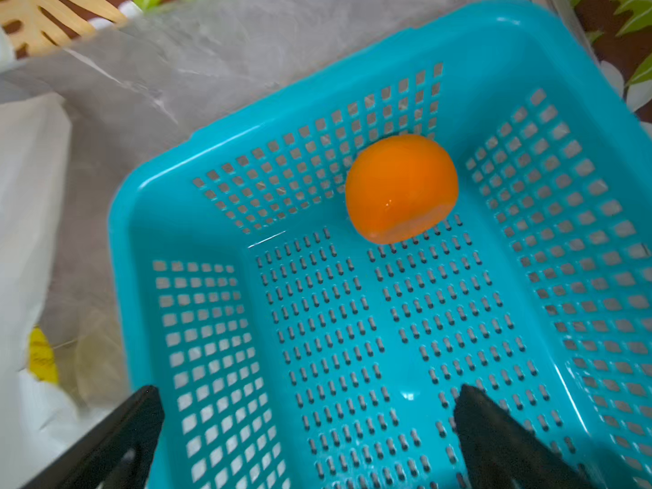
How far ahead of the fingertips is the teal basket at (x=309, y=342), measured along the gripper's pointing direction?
113 millimeters.

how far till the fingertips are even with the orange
118 millimeters.

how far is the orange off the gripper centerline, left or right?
Right: 58 millimeters.

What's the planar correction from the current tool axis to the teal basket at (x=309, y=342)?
Move the gripper 1 millimeter right and 91 millimeters down.

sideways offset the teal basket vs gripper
Right: 1 millimeter.

